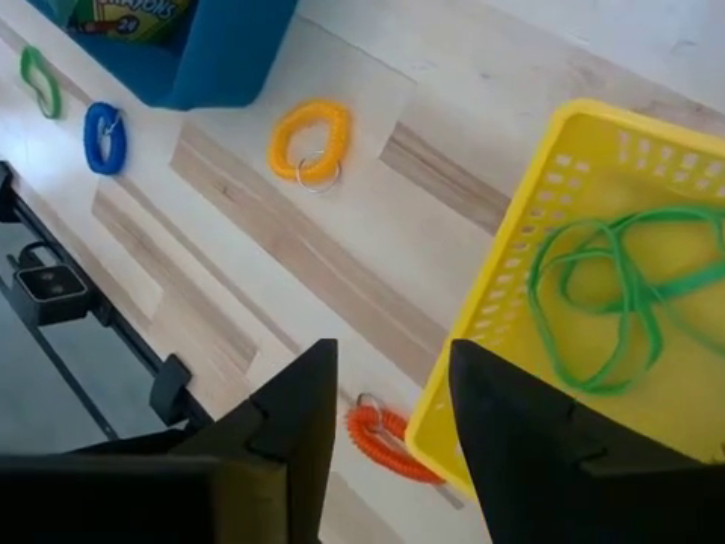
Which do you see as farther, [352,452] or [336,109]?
[352,452]

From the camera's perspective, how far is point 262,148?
0.31 m

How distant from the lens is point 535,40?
22.3cm

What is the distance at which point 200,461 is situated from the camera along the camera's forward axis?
0.115 ft

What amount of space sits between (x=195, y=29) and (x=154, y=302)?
225 mm

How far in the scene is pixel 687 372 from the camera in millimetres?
204

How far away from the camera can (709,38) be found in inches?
7.54

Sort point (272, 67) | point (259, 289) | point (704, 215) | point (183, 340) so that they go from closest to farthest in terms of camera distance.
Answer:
point (704, 215), point (272, 67), point (259, 289), point (183, 340)

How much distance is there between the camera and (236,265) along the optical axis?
0.34 m

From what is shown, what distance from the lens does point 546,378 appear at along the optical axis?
236mm

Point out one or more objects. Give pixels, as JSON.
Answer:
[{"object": "green band", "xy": [650, 295]}]

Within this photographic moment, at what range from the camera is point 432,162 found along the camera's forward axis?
0.835 feet

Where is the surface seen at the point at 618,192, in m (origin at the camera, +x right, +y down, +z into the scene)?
(0.107, -0.033, 0.210)

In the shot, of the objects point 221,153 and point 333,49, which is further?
point 221,153

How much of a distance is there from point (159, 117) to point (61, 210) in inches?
6.49

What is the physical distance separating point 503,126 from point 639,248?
0.266 feet

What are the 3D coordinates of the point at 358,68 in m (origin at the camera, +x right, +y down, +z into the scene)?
(-0.002, -0.111, 0.270)

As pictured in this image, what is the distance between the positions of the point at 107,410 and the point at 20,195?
1.81 meters
